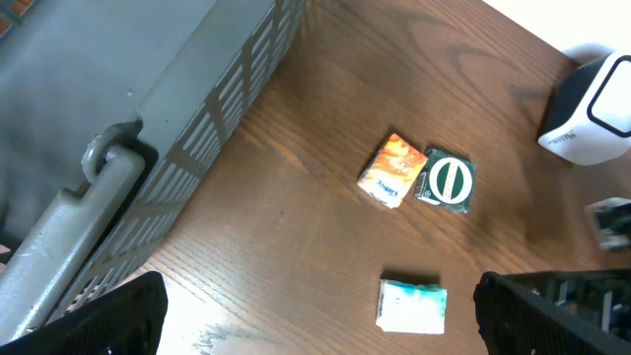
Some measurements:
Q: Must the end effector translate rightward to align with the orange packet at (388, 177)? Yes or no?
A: yes
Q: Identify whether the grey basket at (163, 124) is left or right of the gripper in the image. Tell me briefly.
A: The grey basket at (163, 124) lies to the gripper's left.
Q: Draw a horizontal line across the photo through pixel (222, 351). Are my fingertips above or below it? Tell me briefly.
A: In the photo, the fingertips are above pixel (222, 351).
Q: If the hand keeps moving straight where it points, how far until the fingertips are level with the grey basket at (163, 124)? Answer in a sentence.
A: The gripper's remaining advance to be level with the grey basket at (163, 124) is 3.7 inches.
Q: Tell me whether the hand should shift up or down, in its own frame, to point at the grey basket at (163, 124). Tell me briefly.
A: Move up.
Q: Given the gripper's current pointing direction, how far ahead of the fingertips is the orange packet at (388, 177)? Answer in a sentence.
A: Along the gripper's pointing direction, the orange packet at (388, 177) lies ahead of the fingertips by 10.3 inches.
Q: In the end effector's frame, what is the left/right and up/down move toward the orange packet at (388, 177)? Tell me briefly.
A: You'd move 3.2 inches to the right and 3.5 inches down.
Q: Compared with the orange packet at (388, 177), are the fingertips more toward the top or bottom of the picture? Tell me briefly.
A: The fingertips are closer to the bottom edge than the orange packet at (388, 177).
